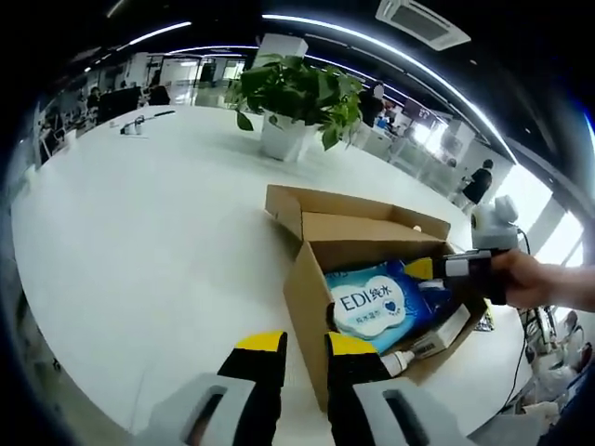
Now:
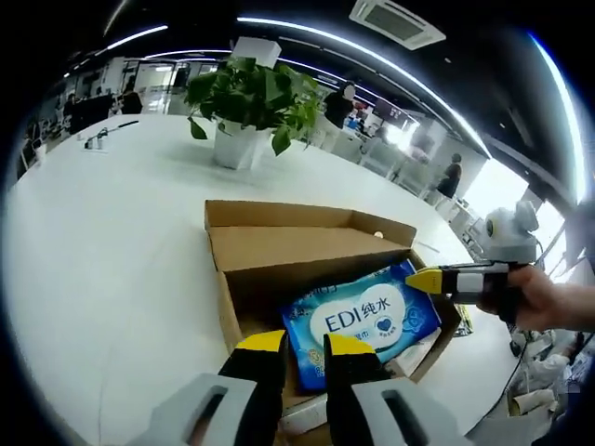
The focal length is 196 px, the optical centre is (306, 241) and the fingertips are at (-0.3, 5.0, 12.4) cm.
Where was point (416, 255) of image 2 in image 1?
[449, 247]
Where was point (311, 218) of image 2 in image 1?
[360, 209]
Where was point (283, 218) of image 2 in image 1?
[338, 207]
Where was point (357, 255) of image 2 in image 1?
[406, 240]
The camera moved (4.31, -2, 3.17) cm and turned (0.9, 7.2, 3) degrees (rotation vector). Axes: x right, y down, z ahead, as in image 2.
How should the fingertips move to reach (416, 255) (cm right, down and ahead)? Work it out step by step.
Same point in image 1: (449, 247)
Lens distortion: too large to triangulate
Depth by eye ≈ 28.9 cm
Right of the camera ≈ 18.2 cm
Down from the camera ≈ 2.2 cm
Offset = (right, down, depth) − fingertips = (18.2, 2.2, 28.9) − (-0.3, 5.0, 12.4) = (18.5, -2.8, 16.5) cm
Between the fingers? no
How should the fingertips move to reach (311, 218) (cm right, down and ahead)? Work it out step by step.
Same point in image 1: (360, 209)
Lens distortion: small
Without the rotation = (360, 209) rotated by (-0.9, -7.2, -3) degrees = (333, 211)
Shift in x = 333 − 311 = 22 px
Pixels from centre = 333 − 306 = 27 px
Depth = (focal length × move right − pixels from centre × move ahead) / shift = (196 × 4.31 − 27 × 3.17) / 22 = (844.76 − 85.59) / 22 = 759.17 / 22 = 34.5 cm
Right of the camera = (x − centre x) × depth / focal length = (311 − 306) × 34.5 / 196 = 0.9 cm
Down from the camera = (y − centre y) × depth / focal length = (218 − 241) × 34.5 / 196 = -4.0 cm
Offset = (right, down, depth) − fingertips = (0.9, -4.0, 34.5) − (-0.3, 5.0, 12.4) = (1.2, -9.0, 22.1) cm
Between the fingers? no
